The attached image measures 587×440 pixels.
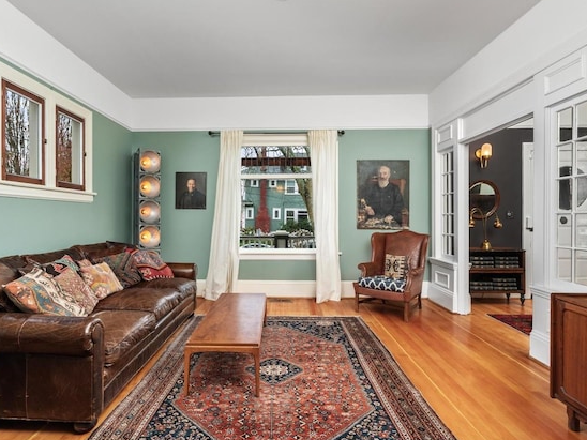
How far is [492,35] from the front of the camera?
145 inches

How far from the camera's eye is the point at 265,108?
5422 millimetres

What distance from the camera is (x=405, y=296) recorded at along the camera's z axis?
168 inches

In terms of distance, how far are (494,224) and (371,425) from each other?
4.63 meters

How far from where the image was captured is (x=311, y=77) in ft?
15.3

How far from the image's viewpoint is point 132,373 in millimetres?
2518

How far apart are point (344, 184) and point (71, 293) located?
3914 mm

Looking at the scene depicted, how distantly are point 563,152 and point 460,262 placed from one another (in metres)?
1.99

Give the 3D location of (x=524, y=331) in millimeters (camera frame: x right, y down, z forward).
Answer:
(2449, 1184, 3947)

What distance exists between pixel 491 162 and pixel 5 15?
626 centimetres

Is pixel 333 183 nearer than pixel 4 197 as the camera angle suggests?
No

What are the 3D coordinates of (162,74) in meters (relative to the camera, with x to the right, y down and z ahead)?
(-1.67, -1.85, 4.49)

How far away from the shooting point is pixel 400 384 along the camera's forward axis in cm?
261

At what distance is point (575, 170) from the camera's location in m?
2.86

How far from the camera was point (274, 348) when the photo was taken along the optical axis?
3265mm

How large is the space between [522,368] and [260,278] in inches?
137

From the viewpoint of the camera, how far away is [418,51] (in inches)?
159

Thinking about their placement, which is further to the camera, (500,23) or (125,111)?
(125,111)

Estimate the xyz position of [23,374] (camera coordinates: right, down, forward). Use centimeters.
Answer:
(-149, 85, 192)

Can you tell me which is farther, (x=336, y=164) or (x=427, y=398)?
(x=336, y=164)

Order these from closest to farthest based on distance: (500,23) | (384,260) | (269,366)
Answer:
(269,366) < (500,23) < (384,260)

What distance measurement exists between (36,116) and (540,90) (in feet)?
15.0

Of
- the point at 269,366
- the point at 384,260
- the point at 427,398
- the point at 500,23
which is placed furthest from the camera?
the point at 384,260
